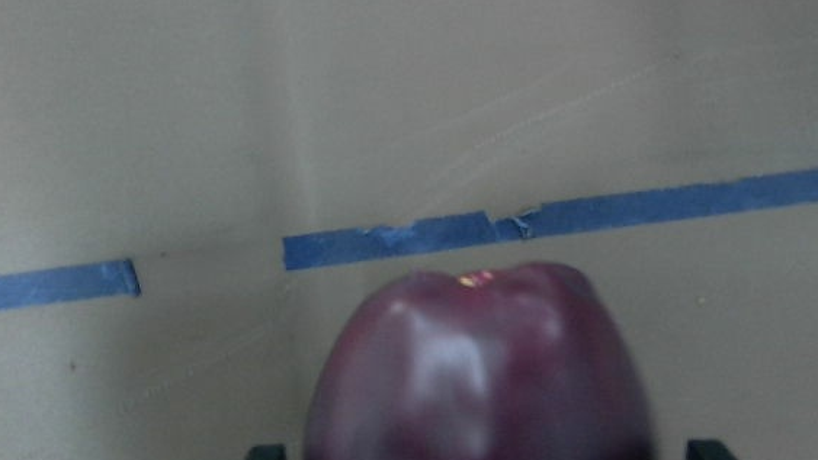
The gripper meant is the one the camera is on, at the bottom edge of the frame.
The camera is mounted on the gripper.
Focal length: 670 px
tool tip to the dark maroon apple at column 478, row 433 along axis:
0.012 meters
